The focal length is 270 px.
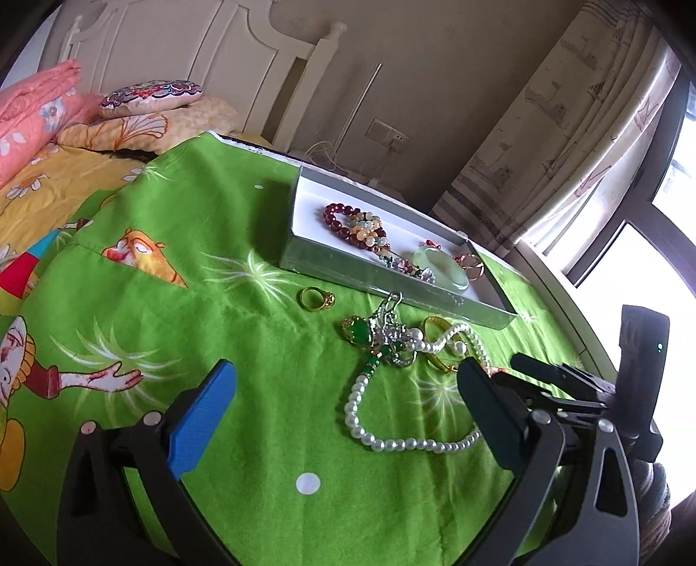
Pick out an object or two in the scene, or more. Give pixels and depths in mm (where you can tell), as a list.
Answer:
- white headboard [174,48]
- pearl necklace [391,442]
- grey tray [304,257]: 200 mm
- green cartoon bedspread [130,331]: 111 mm
- gold ring [315,298]
- jade bangle [443,265]

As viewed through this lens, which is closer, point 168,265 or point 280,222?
point 168,265

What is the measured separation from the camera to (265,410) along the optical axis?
123mm

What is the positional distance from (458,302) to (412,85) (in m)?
1.003

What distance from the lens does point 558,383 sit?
0.615 feet

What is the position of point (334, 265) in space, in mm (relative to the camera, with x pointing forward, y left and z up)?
(208, 10, 17)

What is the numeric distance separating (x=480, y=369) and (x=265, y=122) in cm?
109.1

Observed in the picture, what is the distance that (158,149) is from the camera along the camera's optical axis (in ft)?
1.609

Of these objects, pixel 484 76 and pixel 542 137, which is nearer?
pixel 542 137

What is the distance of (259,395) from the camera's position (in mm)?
128

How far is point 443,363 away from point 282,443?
142mm

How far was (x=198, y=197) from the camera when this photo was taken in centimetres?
22.0

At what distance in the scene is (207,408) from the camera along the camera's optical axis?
81 millimetres

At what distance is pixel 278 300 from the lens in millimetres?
181

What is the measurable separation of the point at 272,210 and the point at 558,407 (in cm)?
30.1

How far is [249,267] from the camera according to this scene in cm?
18.6

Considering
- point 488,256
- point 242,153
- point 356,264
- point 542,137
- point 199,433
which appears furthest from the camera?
point 542,137

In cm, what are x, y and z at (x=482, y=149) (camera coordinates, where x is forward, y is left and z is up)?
(79.1, -49.2, 49.8)
